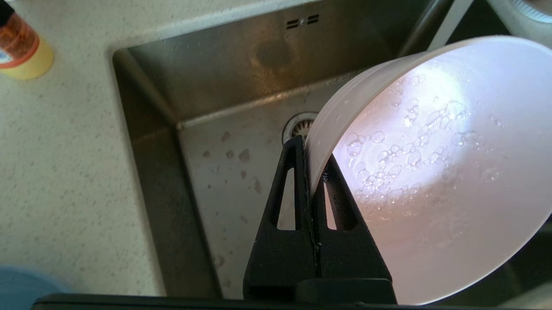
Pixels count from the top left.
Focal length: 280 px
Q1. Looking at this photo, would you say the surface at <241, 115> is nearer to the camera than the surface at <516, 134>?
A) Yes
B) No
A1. B) No

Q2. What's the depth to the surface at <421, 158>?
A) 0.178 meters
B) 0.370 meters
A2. A) 0.178 meters

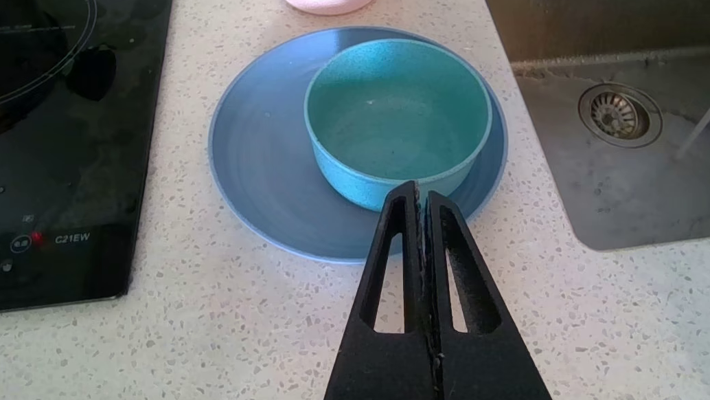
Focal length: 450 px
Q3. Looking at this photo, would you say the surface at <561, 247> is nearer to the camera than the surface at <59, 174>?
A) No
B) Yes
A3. B) Yes

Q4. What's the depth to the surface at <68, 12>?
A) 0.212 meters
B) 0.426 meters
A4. B) 0.426 meters

